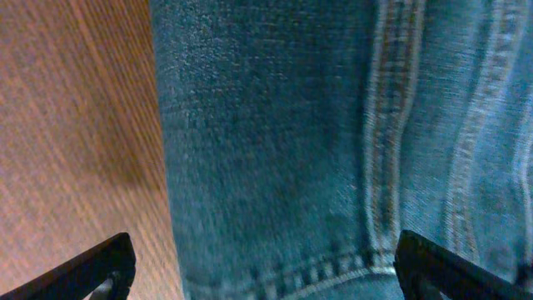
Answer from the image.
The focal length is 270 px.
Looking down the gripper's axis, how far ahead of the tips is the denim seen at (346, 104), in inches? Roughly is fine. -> 1
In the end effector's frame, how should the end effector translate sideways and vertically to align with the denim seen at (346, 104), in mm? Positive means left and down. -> -30, -44
